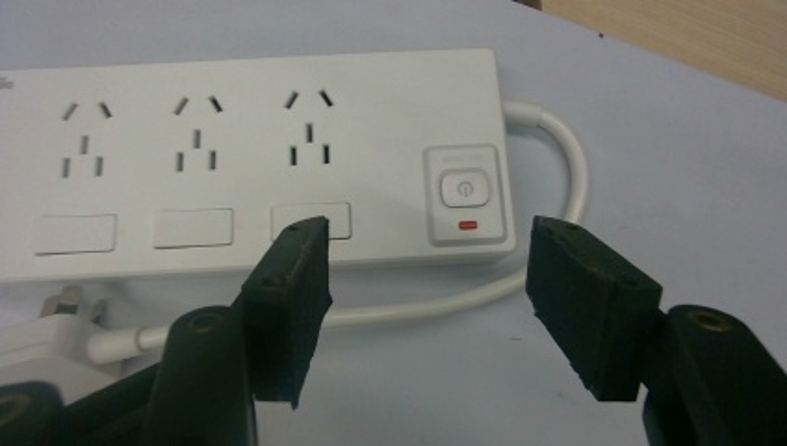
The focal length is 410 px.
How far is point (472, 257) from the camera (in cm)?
15.0
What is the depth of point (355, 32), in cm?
19.2
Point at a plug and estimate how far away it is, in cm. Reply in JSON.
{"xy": [45, 357], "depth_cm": 13.1}
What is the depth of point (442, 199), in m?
0.15
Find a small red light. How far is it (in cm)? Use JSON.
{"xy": [468, 225], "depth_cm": 14.8}
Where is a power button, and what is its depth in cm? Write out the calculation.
Position in the image: (463, 183)
Endpoints: (440, 188), (489, 188)
Span in the image = 489 - 440 = 49 px
True span ≈ 1.8 cm
Distance = focal length · true span / span in the image = 410 · 1.8 / 49 = 15.1 cm
